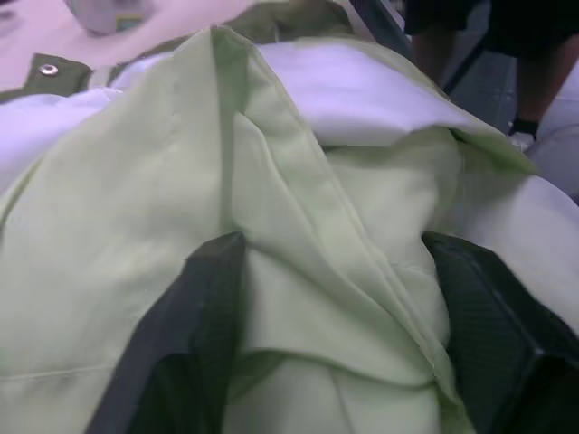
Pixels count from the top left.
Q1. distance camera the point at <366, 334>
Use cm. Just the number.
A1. 8.4

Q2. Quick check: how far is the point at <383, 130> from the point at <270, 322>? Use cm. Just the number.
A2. 6.0

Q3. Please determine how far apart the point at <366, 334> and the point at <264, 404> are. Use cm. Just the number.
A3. 3.0

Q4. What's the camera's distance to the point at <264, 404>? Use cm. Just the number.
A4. 8.5

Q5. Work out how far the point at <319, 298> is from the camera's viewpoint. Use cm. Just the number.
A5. 9.0

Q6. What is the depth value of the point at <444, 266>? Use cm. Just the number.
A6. 8.5

